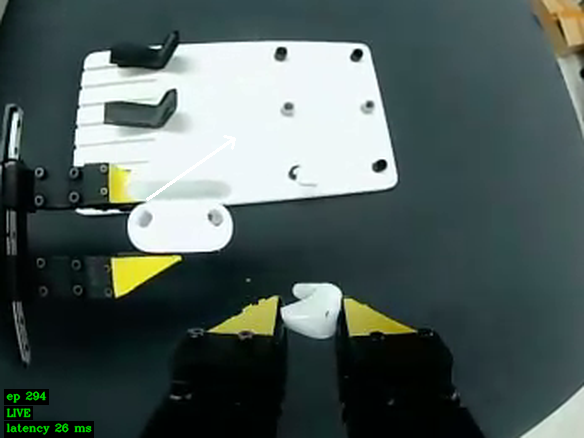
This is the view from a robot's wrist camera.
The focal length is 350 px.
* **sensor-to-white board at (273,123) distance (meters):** 0.31
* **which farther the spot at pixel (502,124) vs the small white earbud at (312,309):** spot at pixel (502,124)
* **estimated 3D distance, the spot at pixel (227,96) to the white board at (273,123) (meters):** 0.05
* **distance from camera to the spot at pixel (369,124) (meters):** 0.33
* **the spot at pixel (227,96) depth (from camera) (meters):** 0.31
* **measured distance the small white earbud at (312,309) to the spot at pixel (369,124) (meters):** 0.24
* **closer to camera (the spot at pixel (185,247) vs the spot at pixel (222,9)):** spot at pixel (185,247)
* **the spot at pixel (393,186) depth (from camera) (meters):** 0.33
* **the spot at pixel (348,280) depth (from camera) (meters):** 0.31
